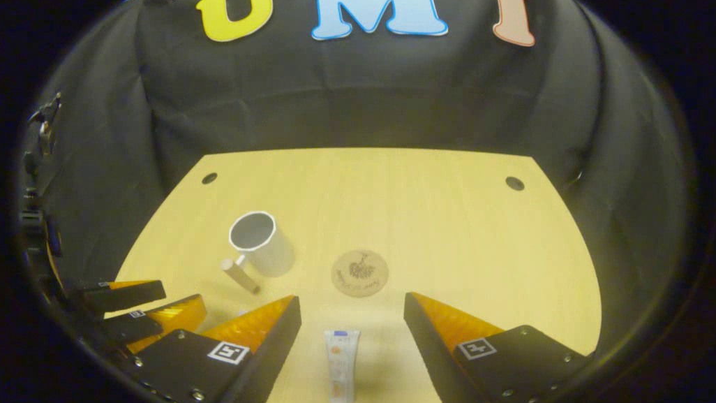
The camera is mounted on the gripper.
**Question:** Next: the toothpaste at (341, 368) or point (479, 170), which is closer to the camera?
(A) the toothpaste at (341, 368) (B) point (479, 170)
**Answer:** (A) the toothpaste at (341, 368)

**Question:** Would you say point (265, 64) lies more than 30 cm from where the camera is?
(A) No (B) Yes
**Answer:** (B) Yes

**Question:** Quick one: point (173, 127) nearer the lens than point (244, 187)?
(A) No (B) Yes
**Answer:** (A) No

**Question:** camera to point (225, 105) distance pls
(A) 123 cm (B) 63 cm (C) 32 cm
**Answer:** (B) 63 cm

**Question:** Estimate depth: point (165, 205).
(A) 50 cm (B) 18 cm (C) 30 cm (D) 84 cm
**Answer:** (A) 50 cm

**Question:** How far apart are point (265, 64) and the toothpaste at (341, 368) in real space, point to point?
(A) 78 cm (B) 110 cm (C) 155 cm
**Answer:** (A) 78 cm

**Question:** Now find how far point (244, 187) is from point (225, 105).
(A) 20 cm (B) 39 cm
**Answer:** (B) 39 cm

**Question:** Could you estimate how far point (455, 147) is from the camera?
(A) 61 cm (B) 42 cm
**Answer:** (A) 61 cm

